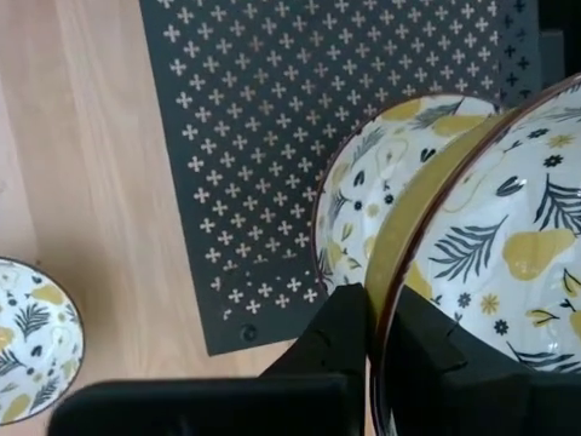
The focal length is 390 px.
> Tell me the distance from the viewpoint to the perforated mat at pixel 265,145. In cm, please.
20.8 centimetres.
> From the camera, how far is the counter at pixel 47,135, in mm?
330 millimetres.
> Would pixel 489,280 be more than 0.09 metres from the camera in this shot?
Yep.
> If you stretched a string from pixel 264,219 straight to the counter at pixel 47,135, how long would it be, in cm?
22.5 centimetres.
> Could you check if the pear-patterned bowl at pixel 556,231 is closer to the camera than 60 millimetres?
Nope.
